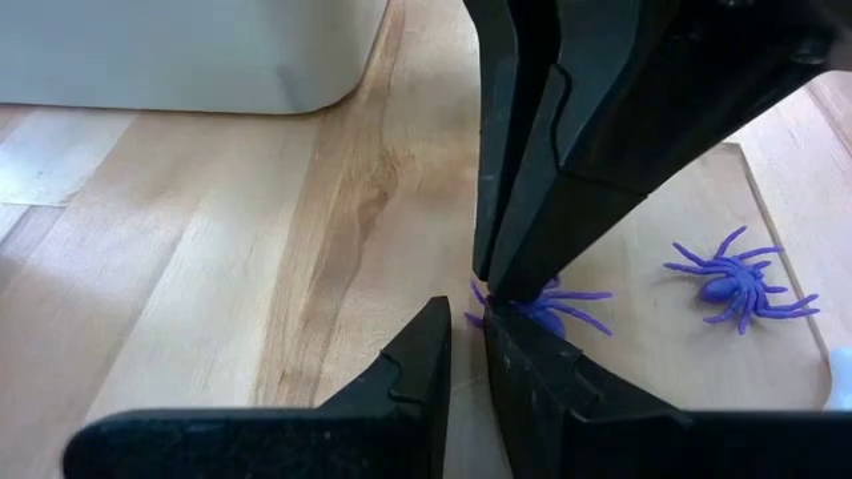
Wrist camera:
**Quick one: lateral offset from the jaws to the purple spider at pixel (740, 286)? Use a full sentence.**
The side offset from the fingertips to the purple spider at pixel (740, 286) works out to 7 cm to the right.

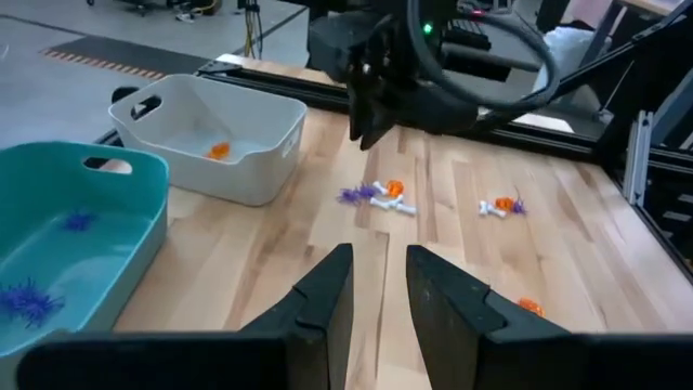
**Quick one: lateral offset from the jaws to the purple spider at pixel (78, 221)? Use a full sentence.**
The side offset from the fingertips to the purple spider at pixel (78, 221) works out to 28 cm to the left.

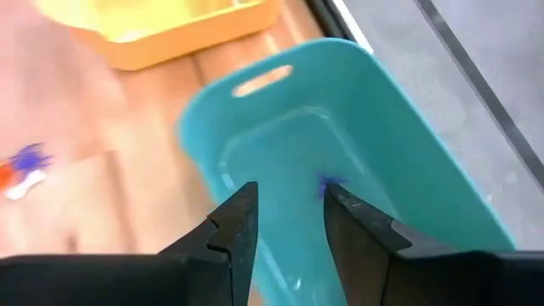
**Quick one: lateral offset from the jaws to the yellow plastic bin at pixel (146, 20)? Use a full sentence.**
The side offset from the fingertips to the yellow plastic bin at pixel (146, 20) works out to 14 cm to the left.

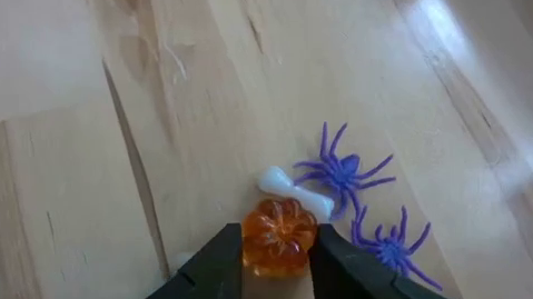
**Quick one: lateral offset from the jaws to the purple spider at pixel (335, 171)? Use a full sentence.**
The side offset from the fingertips to the purple spider at pixel (335, 171) works out to 2 cm to the right.

